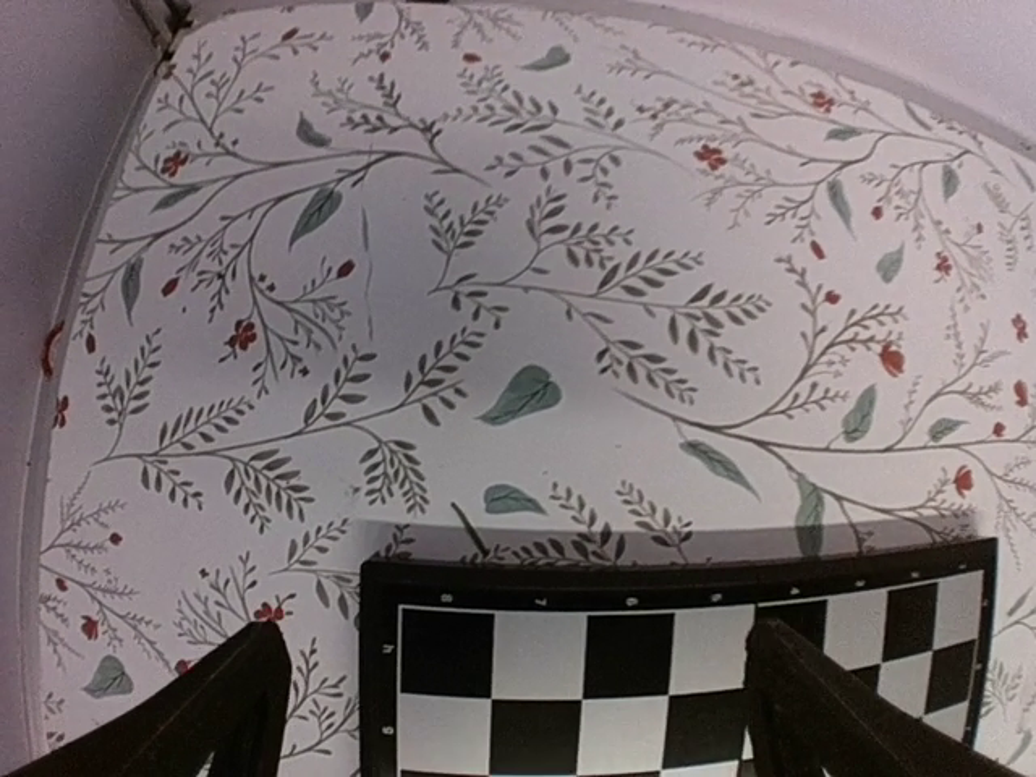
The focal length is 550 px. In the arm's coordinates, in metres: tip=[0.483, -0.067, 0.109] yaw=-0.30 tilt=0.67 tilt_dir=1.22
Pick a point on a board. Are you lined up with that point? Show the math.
Board: at (497, 670)
Going straight down, the gripper lands at: (506, 591)
Error right in the image ≈ -0.003 m
Error up in the image ≈ -0.029 m
Image right, in the arm's axes = (cos(yaw), sin(yaw)) = (cos(-0.30), sin(-0.30)) = (0.955, -0.296)
Image up, in the arm's axes = (-sin(yaw), cos(yaw)) = (0.296, 0.955)
Move = error right × image right + error up × image up = -0.003 × (0.955, -0.296) + (-0.029) × (0.296, 0.955) = (-0.011, -0.027) m
Target = tip + move = (0.483, -0.067) + (-0.011, -0.027) = (0.472, -0.094) m
Distance to move = √((-0.011)² + (-0.027)²) = 0.029 m
Lined up (within 0.02 m)? 0.029 ≥ 0.02, so no
